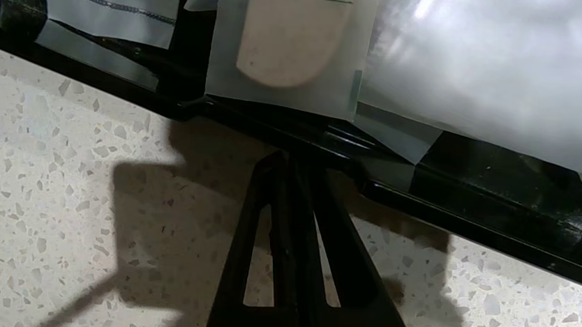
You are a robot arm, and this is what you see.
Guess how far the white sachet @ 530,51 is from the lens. ~0.106 metres.
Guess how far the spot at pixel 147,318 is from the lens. ~0.162 metres.
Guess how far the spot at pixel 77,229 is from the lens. ~0.157 metres.
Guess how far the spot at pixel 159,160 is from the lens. ~0.152 metres.
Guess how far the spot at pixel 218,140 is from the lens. ~0.151 metres.
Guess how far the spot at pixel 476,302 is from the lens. ~0.157 metres.
